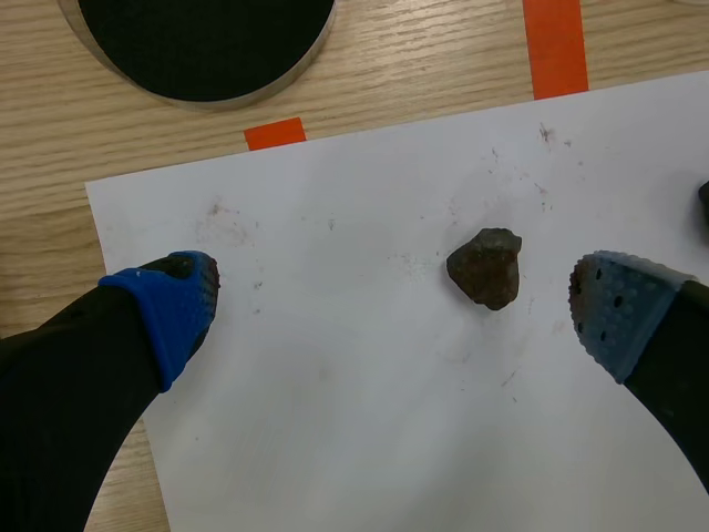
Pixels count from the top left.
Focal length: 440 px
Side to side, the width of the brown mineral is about 0.024 meters.
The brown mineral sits 0.143 meters from the camera.
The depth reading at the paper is 0.166 meters.
